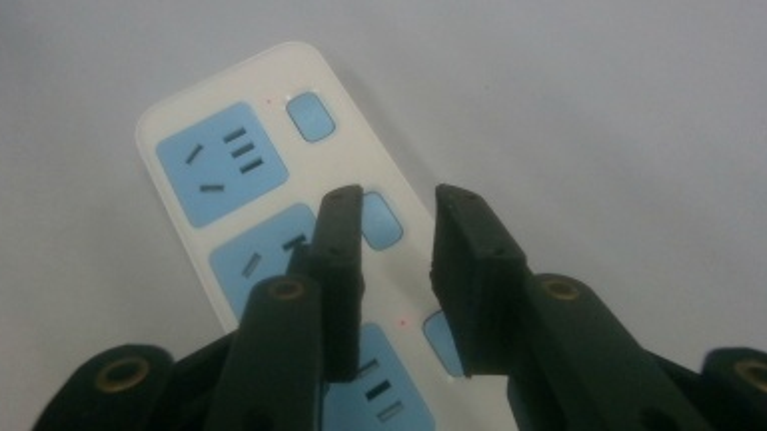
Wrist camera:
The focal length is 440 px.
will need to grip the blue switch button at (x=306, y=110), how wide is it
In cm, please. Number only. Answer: 1.2
